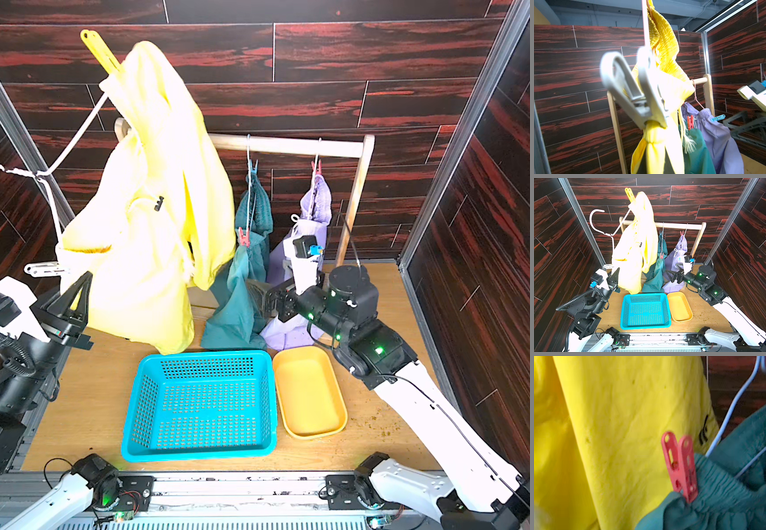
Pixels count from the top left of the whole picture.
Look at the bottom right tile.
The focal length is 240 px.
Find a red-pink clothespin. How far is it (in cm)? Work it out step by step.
Location: (679, 467)
Endpoints: (667, 468), (694, 465)
Apparent size = sqrt((694 - 667)**2 + (468 - 465)**2) = 27 px
Real size ~ 2.1 cm
Depth = focal length * real size / apparent size = 240 * 2.1 / 27 = 18.7 cm
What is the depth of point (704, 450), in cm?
20.8
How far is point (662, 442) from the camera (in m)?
0.182
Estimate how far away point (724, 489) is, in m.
0.200
